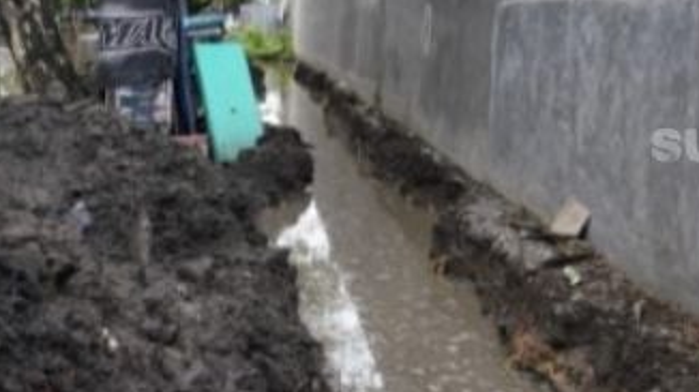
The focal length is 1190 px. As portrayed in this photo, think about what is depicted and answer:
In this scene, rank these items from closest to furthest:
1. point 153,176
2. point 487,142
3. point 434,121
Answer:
1. point 153,176
2. point 487,142
3. point 434,121

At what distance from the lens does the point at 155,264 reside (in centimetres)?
690

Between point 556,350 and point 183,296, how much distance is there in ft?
6.42

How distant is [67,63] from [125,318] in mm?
7791

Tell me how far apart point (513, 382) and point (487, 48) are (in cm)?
447

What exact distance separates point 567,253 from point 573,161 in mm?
782

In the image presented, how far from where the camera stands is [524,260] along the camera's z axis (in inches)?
285

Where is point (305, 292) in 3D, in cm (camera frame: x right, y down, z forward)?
(-31, 67, 828)

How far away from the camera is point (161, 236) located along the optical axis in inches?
299

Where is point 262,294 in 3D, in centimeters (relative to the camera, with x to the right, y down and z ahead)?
(-49, 55, 667)

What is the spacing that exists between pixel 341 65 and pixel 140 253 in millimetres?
17917

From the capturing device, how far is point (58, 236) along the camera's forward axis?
5.61 m

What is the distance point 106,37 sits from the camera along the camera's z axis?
35.6ft

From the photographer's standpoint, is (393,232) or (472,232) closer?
(472,232)

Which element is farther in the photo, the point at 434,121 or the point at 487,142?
the point at 434,121

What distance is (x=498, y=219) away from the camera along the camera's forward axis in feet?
28.0

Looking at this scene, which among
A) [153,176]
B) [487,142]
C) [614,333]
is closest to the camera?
[614,333]

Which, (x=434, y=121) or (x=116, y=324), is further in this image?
(x=434, y=121)

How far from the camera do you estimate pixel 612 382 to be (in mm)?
5364

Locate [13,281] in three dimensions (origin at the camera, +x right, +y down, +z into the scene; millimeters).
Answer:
(-1232, 315, 4327)

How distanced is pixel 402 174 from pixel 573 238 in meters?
5.35

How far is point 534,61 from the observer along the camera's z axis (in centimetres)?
864

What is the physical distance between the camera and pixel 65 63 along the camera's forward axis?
12.2m
